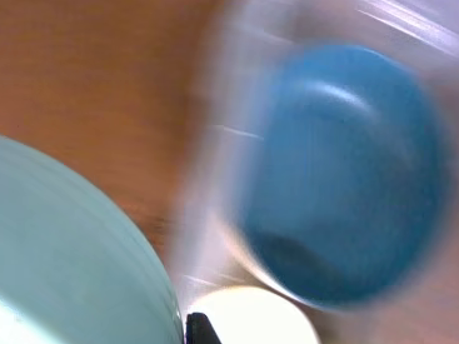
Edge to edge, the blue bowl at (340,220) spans 16.3 centimetres.
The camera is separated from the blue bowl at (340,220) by 36.2 centimetres.
